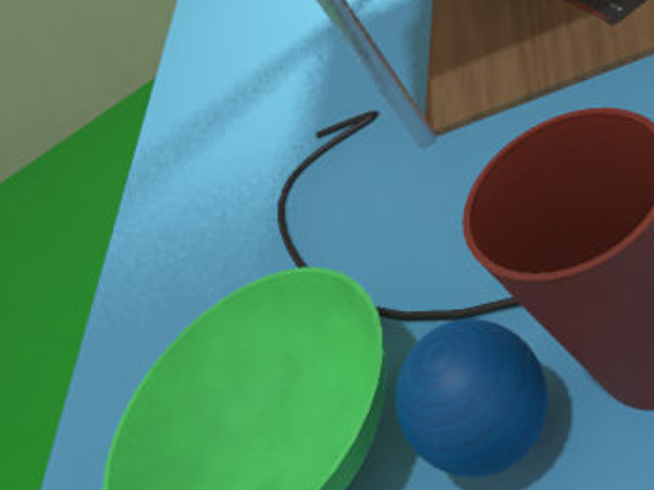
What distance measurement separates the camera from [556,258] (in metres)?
0.375

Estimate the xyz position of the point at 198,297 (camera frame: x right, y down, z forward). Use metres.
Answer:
(-0.085, 0.034, 0.615)

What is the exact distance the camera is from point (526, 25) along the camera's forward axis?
1.956 ft

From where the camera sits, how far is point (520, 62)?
1.873 ft

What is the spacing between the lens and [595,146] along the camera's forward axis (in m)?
0.345

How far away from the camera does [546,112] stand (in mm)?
531

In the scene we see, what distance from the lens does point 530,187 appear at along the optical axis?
358mm

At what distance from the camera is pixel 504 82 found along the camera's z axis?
56.7 cm

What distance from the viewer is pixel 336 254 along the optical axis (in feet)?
1.837

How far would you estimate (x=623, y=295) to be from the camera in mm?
298
